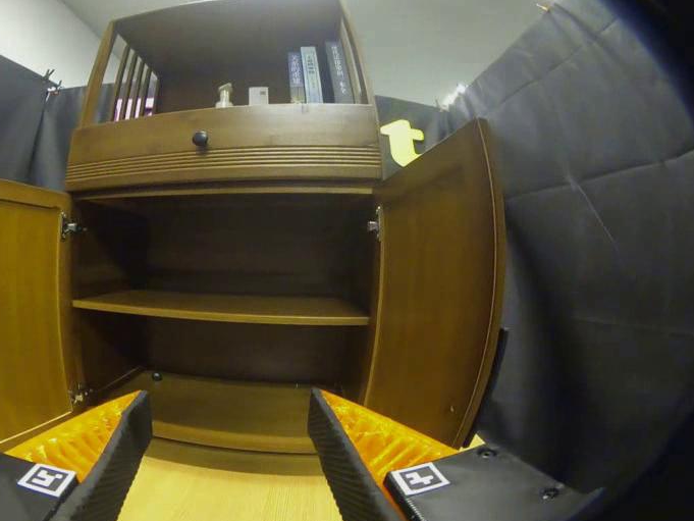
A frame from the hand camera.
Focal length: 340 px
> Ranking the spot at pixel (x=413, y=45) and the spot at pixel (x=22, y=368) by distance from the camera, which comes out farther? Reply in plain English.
That's the spot at pixel (x=413, y=45).
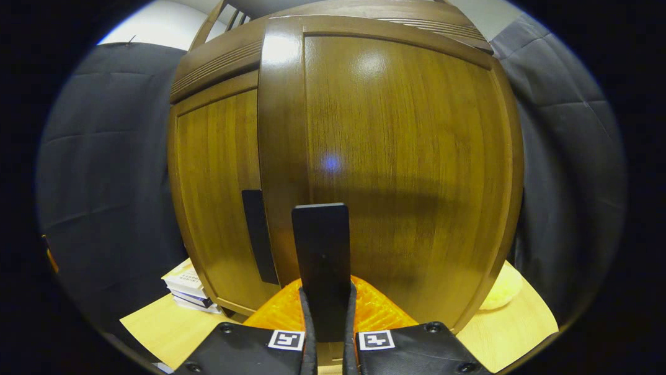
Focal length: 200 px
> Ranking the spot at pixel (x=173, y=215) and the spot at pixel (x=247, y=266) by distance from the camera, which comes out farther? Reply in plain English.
That's the spot at pixel (x=173, y=215).
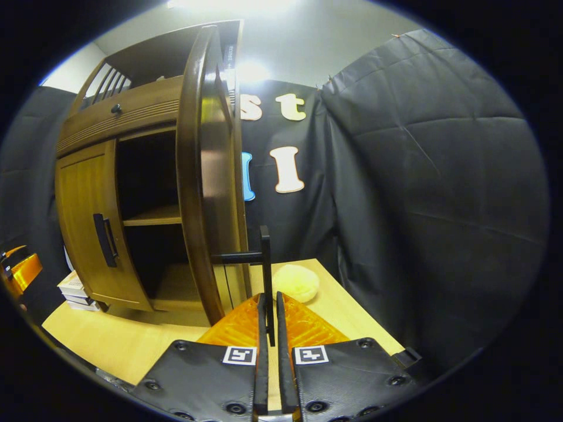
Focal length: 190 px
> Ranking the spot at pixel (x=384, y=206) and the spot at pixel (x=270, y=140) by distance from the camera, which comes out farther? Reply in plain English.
That's the spot at pixel (x=270, y=140).
